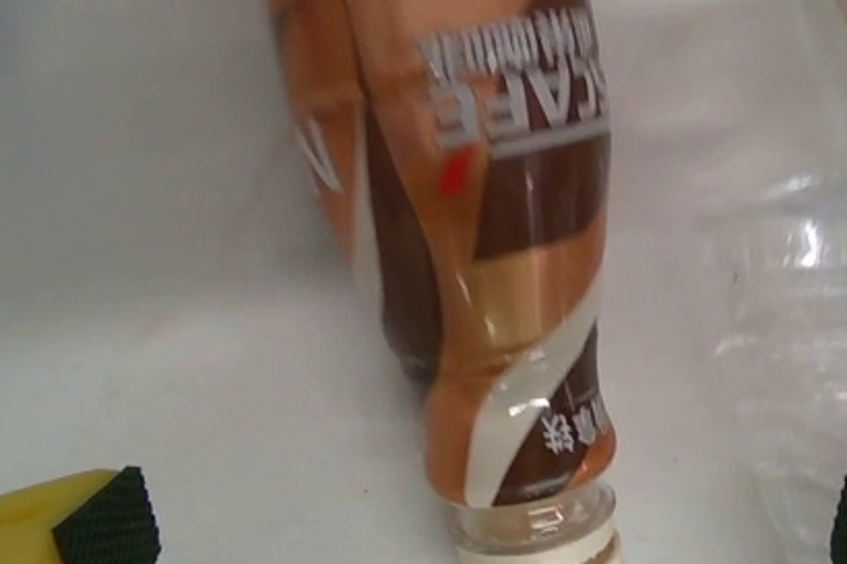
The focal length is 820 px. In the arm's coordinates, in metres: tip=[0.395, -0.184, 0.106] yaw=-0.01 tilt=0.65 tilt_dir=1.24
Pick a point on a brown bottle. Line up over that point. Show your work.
Brown bottle: at (476, 189)
Going straight down, the gripper lands at: (413, 446)
Gap right in the picture ≈ 0.005 m
Gap up in the picture ≈ 0.044 m
Picture right, in the arm's axes = (cos(yaw), sin(yaw)) = (cos(-0.01), sin(-0.01)) = (1.000, -0.010)
Picture up, in the arm's axes = (-sin(yaw), cos(yaw)) = (0.010, 1.000)
Move = gap right · picture right + gap up · picture up = 0.005 · (1.000, -0.010) + 0.044 · (0.010, 1.000) = (0.005, 0.044) m
Target = tip + move = (0.395, -0.184) + (0.005, 0.044) = (0.400, -0.140) m
Distance to move = √(0.005² + 0.044²) = 0.044 m
Lined up to begin with (within 0.02 m)? 0.044 ≥ 0.02, so no
